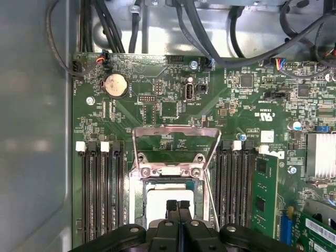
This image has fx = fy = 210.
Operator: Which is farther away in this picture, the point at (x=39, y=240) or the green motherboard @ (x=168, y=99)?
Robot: The green motherboard @ (x=168, y=99).
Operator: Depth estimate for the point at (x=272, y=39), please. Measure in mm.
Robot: 212 millimeters.
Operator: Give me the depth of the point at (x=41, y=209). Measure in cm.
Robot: 14.4 centimeters.
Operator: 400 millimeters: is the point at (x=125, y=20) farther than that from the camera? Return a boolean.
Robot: False
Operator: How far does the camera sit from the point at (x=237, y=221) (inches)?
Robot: 7.8 inches.
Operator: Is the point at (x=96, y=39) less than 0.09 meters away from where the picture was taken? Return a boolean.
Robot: False
